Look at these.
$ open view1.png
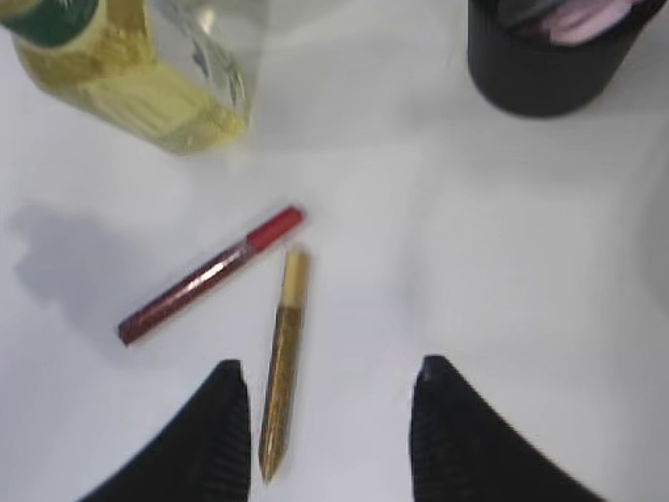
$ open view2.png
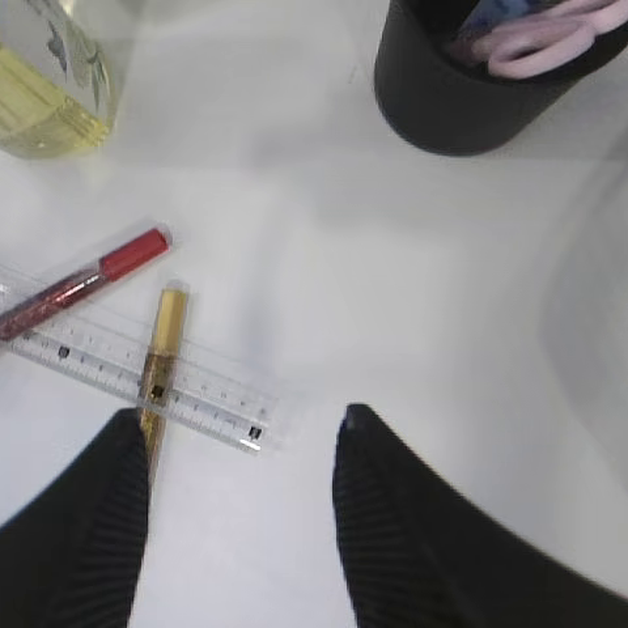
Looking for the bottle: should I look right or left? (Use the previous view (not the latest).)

left

